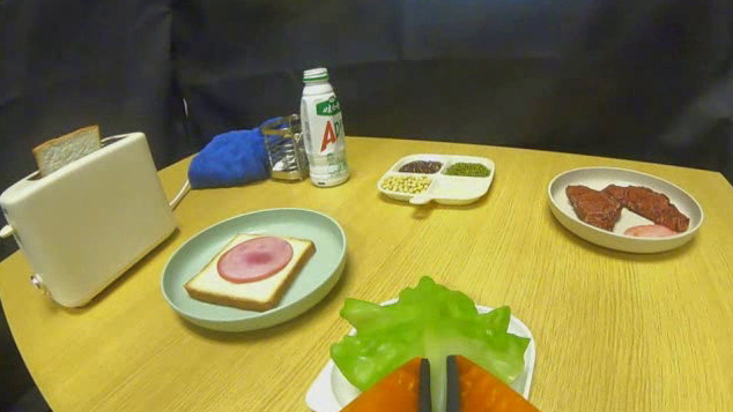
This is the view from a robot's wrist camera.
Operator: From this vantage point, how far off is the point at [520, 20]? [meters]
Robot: It's roughly 0.562 m from the lens.
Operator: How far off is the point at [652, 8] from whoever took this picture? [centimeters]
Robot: Approximately 41.5 cm.
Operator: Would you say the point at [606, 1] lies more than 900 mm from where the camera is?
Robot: no
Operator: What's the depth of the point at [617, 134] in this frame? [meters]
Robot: About 0.531 m from the camera.
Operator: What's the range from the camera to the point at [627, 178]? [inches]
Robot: Depth: 16.2 in.
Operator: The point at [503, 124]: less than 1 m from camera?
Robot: yes
